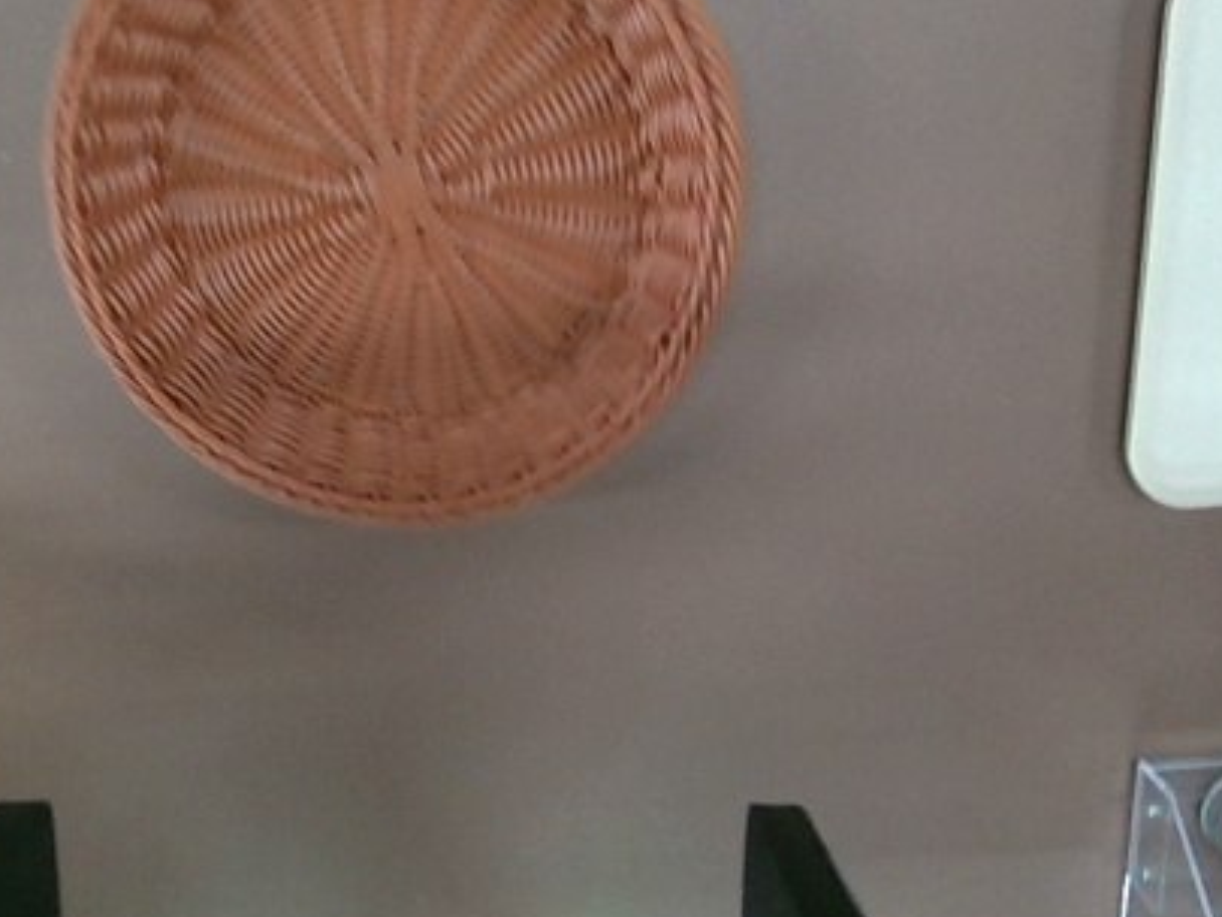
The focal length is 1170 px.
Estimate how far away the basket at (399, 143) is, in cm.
48.6
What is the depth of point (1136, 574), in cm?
60.0
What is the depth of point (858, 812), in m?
0.651
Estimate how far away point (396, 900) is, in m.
0.675
